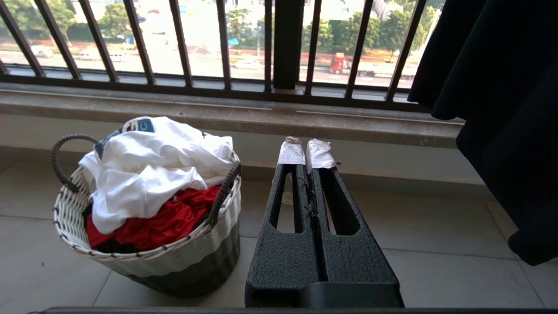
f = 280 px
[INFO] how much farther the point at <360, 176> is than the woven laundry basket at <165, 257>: 514 millimeters
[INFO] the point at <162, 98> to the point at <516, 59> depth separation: 645 millimeters
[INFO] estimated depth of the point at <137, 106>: 950 millimeters
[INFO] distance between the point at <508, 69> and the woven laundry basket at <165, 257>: 594 millimeters
